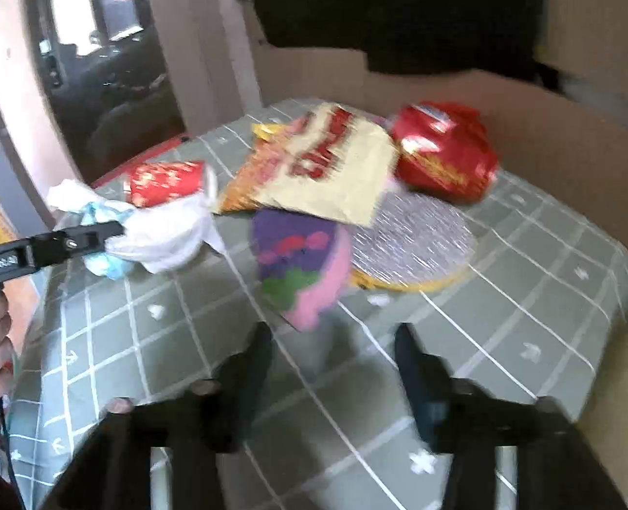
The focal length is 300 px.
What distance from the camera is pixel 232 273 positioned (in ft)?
0.754

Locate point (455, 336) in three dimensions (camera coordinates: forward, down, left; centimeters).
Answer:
(16.7, 5.2, -8.8)

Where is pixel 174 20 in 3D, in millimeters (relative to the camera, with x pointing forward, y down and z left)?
(565, -637, 396)

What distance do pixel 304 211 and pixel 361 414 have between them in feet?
0.432

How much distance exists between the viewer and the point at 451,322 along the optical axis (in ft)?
0.572

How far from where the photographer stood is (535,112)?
0.731 feet

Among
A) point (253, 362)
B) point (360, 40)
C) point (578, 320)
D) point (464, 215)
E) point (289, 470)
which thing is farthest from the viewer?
point (360, 40)

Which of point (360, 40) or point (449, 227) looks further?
point (360, 40)

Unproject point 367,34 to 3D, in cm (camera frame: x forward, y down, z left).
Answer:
(34.9, -32.5, -7.4)

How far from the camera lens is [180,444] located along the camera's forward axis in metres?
0.054

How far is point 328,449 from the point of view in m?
0.132

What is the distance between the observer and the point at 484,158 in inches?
8.65

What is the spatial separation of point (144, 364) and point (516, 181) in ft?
1.284

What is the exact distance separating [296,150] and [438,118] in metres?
0.134

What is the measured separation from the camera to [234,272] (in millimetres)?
230

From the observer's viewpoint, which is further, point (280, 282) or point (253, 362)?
point (280, 282)

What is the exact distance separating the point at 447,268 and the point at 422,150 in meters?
0.111

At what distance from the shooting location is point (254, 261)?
236 mm

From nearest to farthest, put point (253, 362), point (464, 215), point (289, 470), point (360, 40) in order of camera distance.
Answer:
point (253, 362) < point (289, 470) < point (464, 215) < point (360, 40)

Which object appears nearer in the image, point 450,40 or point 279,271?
point 279,271

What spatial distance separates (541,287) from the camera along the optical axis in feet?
0.579

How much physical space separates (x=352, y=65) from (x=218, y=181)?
12.04 inches

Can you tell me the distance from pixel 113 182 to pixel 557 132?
1.966 feet
